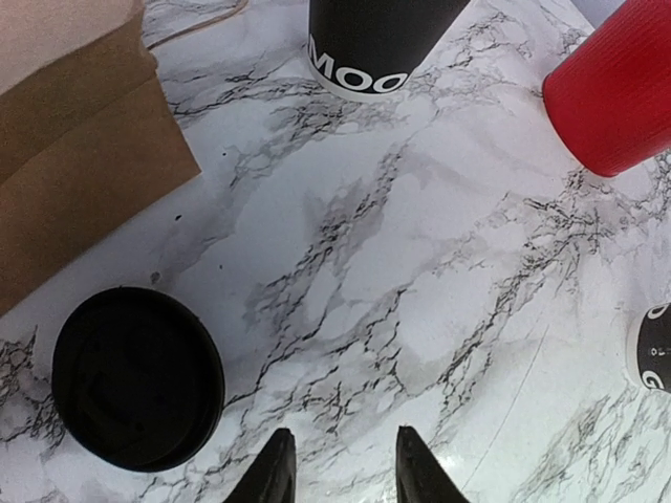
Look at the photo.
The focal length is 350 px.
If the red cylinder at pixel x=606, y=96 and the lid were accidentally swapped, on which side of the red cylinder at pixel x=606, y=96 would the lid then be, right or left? right
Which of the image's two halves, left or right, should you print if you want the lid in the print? left
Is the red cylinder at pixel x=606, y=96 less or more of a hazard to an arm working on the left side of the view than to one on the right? less
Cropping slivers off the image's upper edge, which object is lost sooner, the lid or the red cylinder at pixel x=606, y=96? the red cylinder
